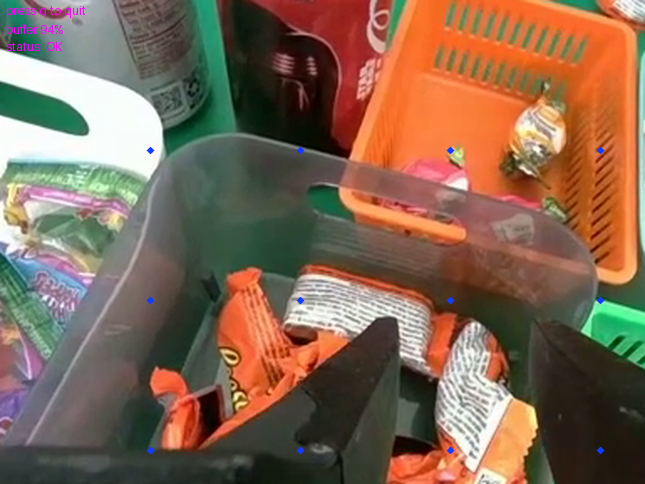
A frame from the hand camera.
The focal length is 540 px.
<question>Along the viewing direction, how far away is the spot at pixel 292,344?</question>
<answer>197 millimeters.</answer>
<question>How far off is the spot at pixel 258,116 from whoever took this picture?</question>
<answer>231 millimeters.</answer>
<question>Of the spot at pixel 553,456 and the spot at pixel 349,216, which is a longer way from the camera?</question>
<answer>The spot at pixel 349,216.</answer>
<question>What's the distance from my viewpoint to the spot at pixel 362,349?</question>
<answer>88 millimeters.</answer>
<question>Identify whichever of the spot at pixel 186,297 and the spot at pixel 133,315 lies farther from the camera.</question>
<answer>The spot at pixel 186,297.</answer>
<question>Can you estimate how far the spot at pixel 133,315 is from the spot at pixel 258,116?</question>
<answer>97 millimeters.</answer>
